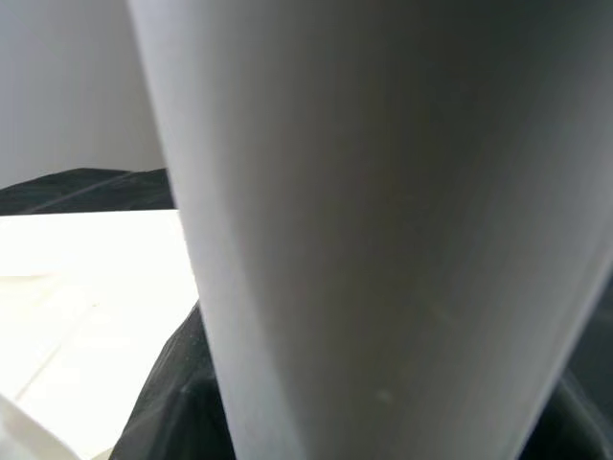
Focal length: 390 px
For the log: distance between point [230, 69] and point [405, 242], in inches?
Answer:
1.2 in
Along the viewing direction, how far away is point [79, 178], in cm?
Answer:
82.9 cm
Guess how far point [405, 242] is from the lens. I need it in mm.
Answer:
48 mm
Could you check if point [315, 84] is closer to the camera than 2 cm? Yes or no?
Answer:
no
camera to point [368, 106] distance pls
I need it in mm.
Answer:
43 mm
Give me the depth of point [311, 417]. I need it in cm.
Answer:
6.2 cm
